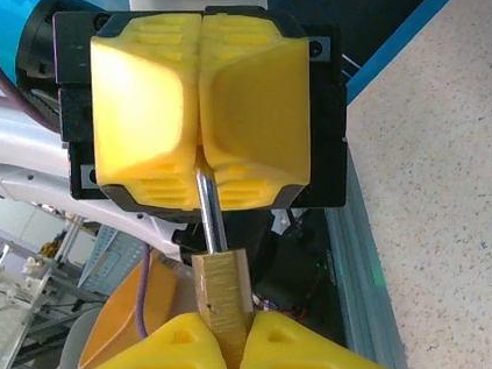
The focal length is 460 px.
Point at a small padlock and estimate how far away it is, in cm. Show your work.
Pixel: (223, 288)
Endpoints: (193, 274), (248, 266)
Size in the image = √((248 - 193)² + (274 - 266)²) = 56 px
Physical size ≈ 1.1 cm
Distance = focal length × physical size / size in the image = 460 × 1.1 / 56 = 9.0 cm
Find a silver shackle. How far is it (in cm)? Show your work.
Pixel: (209, 212)
Endpoints: (203, 164), (217, 251)
Size in the image = √((217 - 203)² + (251 - 164)²) = 88 px
Physical size ≈ 1.7 cm
Distance = focal length × physical size / size in the image = 460 × 1.7 / 88 = 8.9 cm
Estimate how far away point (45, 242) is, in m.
3.71
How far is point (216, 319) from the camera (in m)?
0.08
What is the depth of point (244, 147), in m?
0.09
